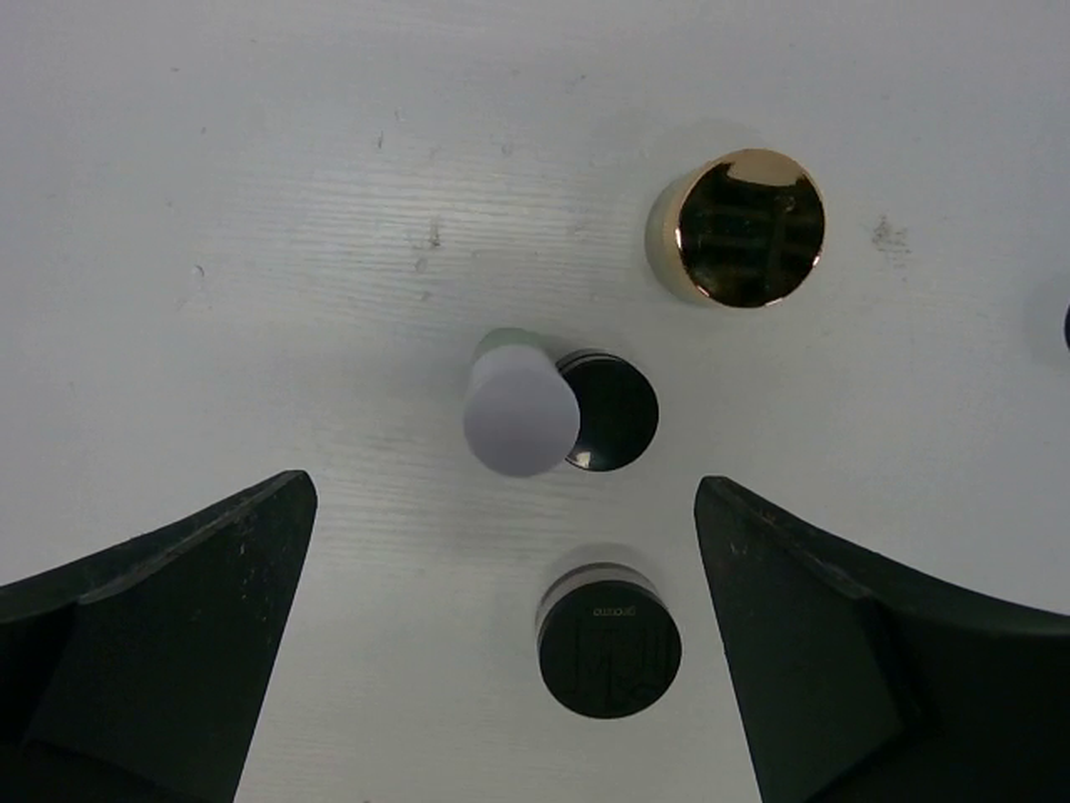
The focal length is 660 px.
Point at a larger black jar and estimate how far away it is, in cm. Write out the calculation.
Pixel: (607, 646)
Endpoints: (569, 572), (638, 710)
Size in pixels = sqrt((638 - 569)^2 + (710 - 572)^2) = 154 px
Physical size: about 6.6 cm
Distance from the camera = focal length * physical size / size in pixels = 660 * 6.6 / 154 = 28.3 cm
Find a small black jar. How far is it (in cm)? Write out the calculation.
Pixel: (614, 412)
Endpoints: (604, 352), (616, 468)
Size in pixels = sqrt((616 - 604)^2 + (468 - 352)^2) = 117 px
Physical size: about 4.6 cm
Distance from the camera = focal length * physical size / size in pixels = 660 * 4.6 / 117 = 25.9 cm
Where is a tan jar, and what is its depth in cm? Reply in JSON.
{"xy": [744, 228], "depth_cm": 22.8}
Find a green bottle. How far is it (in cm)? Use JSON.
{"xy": [520, 420], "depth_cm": 16.6}
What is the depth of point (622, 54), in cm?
25.6
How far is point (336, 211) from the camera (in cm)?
26.0
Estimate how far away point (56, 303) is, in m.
0.259
